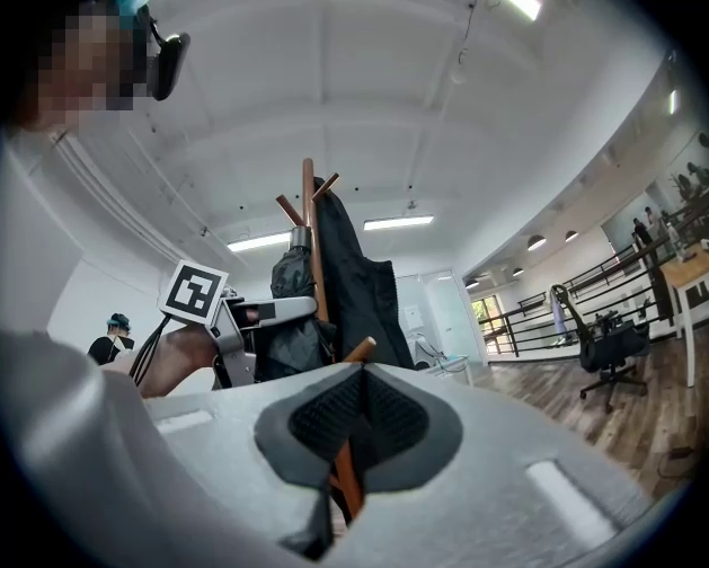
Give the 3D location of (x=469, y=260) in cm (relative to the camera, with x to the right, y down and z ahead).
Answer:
(292.6, -58.3, 383.1)

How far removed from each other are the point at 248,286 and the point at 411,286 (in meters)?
3.82

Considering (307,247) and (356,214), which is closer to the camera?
(307,247)

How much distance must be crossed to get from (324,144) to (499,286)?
5147 millimetres

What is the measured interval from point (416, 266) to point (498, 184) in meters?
2.60

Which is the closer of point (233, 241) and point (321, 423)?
point (321, 423)

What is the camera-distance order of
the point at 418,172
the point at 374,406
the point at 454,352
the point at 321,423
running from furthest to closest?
the point at 454,352, the point at 418,172, the point at 374,406, the point at 321,423

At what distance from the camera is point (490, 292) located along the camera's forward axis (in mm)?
3902

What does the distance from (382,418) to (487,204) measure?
4426 mm

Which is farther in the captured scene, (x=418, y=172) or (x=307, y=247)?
(x=418, y=172)

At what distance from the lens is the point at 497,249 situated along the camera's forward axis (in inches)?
115.02

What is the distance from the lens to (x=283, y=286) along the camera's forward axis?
25.5 cm

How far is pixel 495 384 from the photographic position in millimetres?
2126

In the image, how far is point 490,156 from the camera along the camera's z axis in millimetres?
2251

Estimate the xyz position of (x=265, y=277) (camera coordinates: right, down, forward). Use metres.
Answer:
(-2.075, -0.140, 3.724)

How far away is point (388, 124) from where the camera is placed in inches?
79.18

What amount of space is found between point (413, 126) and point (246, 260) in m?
4.33

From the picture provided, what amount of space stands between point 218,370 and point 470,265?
4.80 meters

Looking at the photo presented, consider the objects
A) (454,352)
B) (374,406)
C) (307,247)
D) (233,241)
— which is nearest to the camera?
(374,406)

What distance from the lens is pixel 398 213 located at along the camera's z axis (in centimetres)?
364.9

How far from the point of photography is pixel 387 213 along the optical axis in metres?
3.60

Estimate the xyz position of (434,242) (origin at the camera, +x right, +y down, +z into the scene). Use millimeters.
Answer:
(2191, -1126, 4339)

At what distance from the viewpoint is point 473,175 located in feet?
9.16
